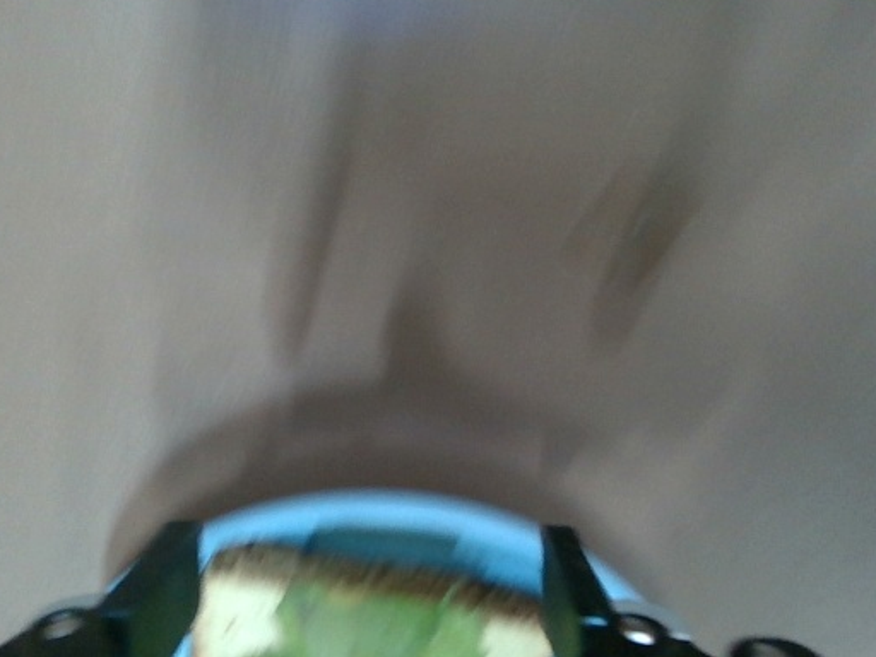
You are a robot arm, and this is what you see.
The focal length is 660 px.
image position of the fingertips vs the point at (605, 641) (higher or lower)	Higher
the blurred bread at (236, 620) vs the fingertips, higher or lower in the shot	Lower
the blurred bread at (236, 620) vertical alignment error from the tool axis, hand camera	Down 3.0 cm
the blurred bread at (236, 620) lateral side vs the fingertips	Left
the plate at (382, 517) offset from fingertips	Right 0.1 cm; up 0.2 cm; forward 1.3 cm
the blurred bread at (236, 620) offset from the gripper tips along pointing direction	1.7 cm
